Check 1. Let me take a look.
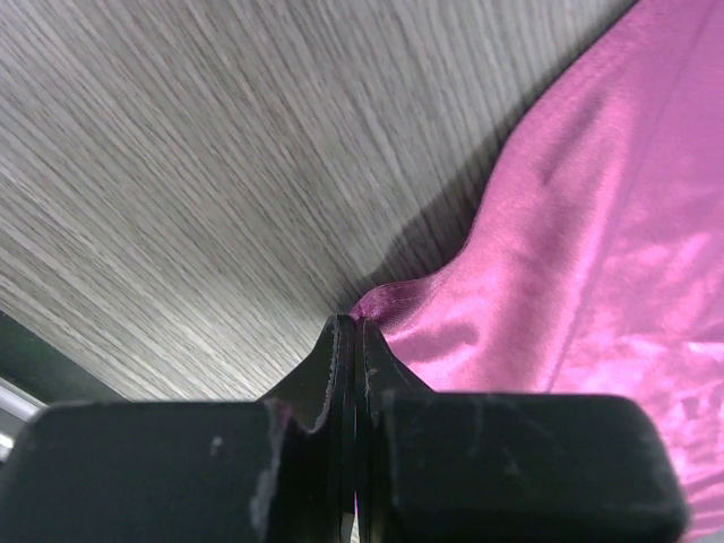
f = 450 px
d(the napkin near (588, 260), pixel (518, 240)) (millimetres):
29
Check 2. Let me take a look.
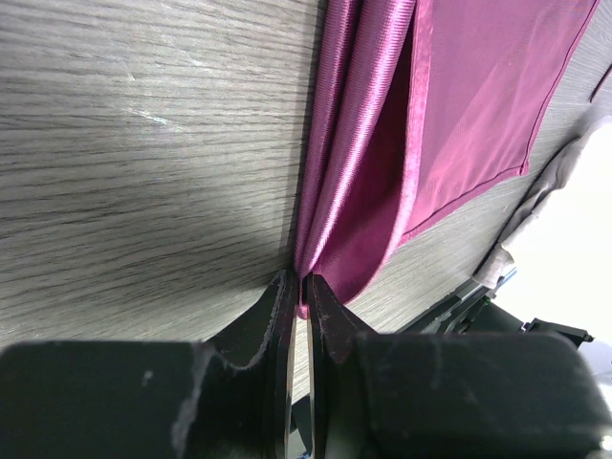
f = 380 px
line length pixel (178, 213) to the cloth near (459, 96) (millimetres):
144
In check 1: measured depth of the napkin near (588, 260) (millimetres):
157
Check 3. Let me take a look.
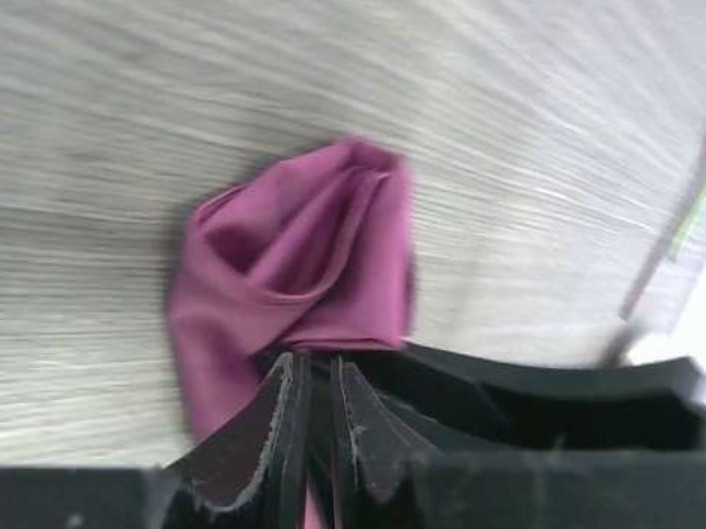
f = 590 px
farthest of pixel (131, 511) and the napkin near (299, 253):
napkin near (299, 253)
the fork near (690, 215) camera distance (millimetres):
564
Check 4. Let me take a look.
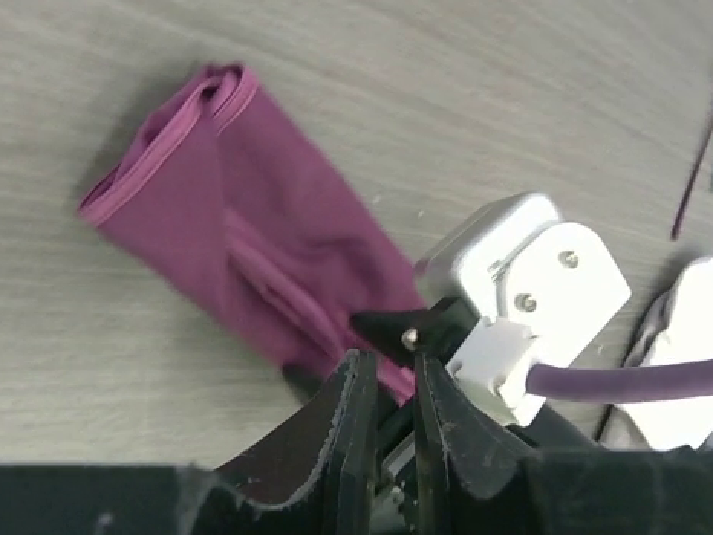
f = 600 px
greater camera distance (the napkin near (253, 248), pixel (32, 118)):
napkin near (253, 248)
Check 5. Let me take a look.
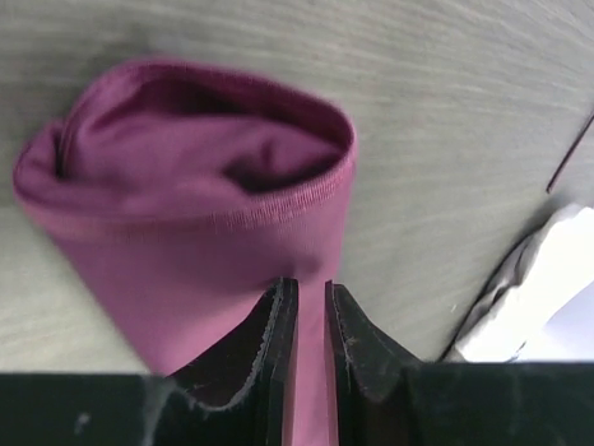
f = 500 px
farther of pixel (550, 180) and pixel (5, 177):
pixel (550, 180)
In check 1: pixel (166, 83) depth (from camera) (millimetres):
104
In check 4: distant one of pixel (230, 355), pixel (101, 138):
pixel (230, 355)
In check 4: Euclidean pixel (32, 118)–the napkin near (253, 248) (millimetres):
97
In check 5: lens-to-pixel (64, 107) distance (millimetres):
129
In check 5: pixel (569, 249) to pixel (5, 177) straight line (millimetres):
506
